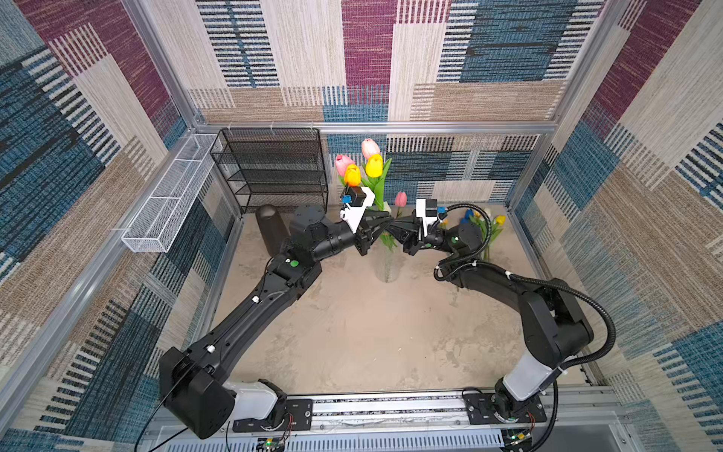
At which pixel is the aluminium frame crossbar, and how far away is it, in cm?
(546, 127), 99.2 cm
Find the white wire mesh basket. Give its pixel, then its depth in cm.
(153, 226), 71.3 cm
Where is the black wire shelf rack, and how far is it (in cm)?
(282, 169), 113.0 cm
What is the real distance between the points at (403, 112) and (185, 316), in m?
0.96
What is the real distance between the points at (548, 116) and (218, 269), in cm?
131.4
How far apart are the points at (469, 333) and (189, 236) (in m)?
0.95
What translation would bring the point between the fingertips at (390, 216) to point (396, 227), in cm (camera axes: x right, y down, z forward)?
1.8, 2.3, 3.5
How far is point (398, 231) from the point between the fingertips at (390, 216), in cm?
8.4
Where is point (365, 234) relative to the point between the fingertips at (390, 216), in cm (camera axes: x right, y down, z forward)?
-5.8, 4.0, -6.7
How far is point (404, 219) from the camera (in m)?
0.69
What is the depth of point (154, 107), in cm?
78.5
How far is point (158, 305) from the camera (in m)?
0.78
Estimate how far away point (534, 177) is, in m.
1.14
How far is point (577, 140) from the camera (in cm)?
90.0
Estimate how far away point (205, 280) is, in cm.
100.9
